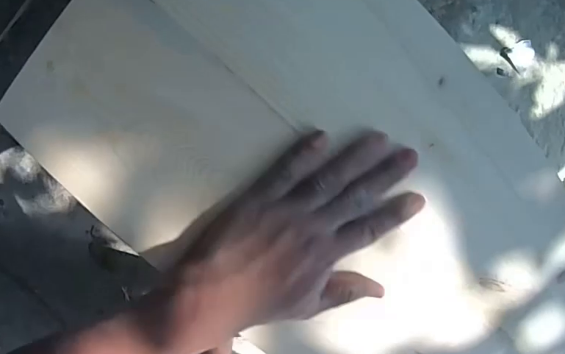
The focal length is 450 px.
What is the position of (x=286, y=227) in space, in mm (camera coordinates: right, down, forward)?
(3, 36, 320)

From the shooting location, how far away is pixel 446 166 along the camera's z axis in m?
0.341

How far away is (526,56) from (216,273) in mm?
902

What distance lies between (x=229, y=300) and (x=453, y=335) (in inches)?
8.81

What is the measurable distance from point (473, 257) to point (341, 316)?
125mm

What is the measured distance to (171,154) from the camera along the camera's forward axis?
33.3cm

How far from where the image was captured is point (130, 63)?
31.3 cm

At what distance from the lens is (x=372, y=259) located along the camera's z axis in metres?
0.363

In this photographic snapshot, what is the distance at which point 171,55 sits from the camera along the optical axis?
0.313 meters

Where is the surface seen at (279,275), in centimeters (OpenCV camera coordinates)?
(-0.2, 7.0, 31.8)

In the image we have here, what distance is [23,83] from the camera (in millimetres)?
312

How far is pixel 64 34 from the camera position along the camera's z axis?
30.3 cm

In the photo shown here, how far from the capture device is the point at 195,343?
0.304 meters

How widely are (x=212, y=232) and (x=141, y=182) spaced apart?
0.068 meters

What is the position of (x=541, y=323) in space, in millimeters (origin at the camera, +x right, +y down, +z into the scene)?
(265, 152, 389)

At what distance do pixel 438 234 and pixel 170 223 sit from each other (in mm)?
218

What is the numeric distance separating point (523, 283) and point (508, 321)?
0.140 feet

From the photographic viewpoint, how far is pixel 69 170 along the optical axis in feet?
1.089
